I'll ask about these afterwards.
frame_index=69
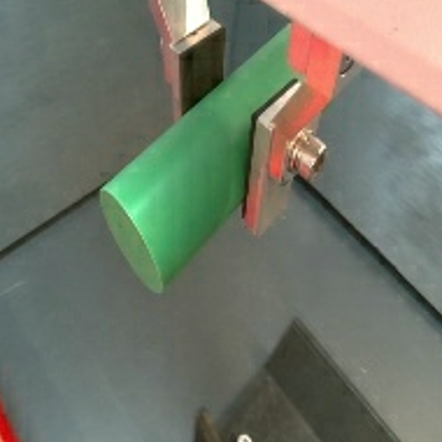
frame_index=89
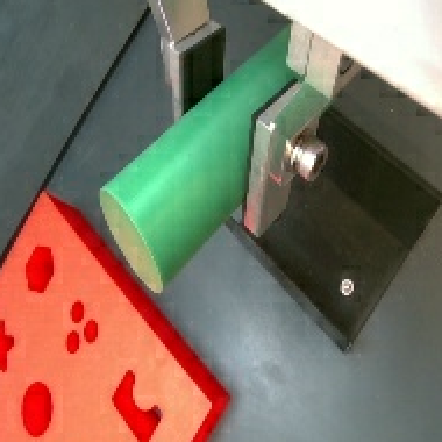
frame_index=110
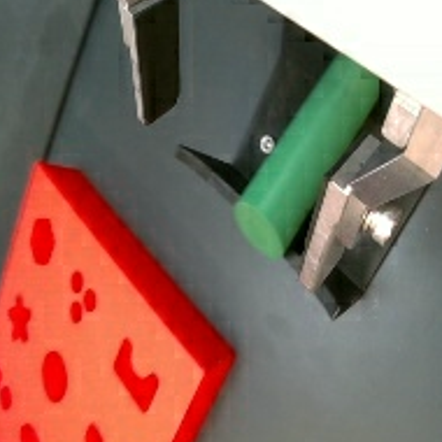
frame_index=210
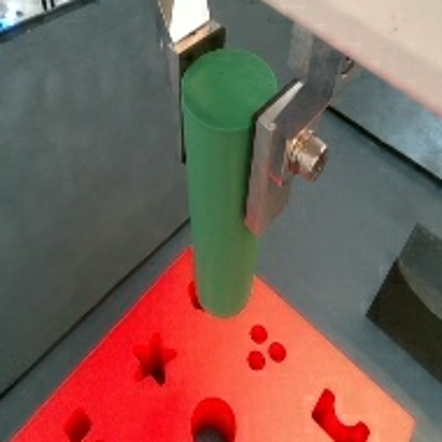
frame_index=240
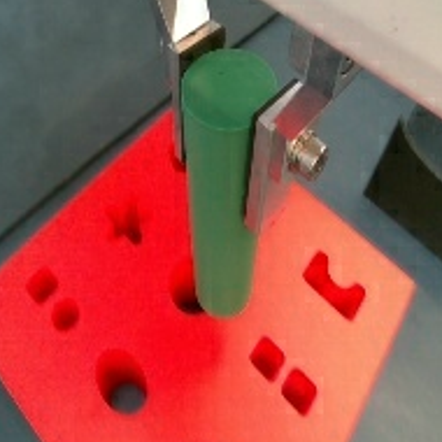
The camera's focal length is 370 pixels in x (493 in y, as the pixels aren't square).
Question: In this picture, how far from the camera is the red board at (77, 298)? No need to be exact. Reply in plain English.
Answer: 24 centimeters or so.

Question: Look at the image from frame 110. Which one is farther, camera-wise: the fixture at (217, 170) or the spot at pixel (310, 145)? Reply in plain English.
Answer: Probably the fixture at (217, 170).

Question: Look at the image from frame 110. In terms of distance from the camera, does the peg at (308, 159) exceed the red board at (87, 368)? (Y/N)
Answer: N.

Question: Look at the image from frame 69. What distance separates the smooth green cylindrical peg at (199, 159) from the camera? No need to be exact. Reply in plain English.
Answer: Close to 12 centimeters.

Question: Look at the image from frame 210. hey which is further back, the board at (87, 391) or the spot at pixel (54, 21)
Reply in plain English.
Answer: The spot at pixel (54, 21).

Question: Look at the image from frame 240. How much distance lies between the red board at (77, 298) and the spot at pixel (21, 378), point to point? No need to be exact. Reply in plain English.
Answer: roughly 5 centimeters

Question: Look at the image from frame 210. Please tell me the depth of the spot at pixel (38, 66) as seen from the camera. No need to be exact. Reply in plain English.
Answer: 35 centimeters or so.

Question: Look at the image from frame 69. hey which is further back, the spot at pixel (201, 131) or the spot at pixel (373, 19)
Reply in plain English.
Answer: That would be the spot at pixel (201, 131).

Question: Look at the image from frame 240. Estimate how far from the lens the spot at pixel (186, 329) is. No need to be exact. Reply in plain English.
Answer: Approximately 24 centimeters.

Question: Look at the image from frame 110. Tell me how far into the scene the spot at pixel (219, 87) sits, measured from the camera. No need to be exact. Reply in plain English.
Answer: About 30 centimeters.

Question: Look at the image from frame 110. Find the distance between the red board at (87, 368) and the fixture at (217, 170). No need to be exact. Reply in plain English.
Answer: Somewhere around 17 centimeters.

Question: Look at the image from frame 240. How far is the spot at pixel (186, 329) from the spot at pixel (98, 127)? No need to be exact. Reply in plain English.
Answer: It comes to 20 centimeters.

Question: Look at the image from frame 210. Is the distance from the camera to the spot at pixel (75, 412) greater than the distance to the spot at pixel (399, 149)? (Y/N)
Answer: N.

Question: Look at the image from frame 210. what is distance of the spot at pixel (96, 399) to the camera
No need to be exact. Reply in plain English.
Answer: I'd say 28 centimeters.

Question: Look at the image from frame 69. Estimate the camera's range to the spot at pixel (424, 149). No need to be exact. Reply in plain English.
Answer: Maybe 34 centimeters.

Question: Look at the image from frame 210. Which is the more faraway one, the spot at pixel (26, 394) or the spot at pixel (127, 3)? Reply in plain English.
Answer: It would be the spot at pixel (127, 3).

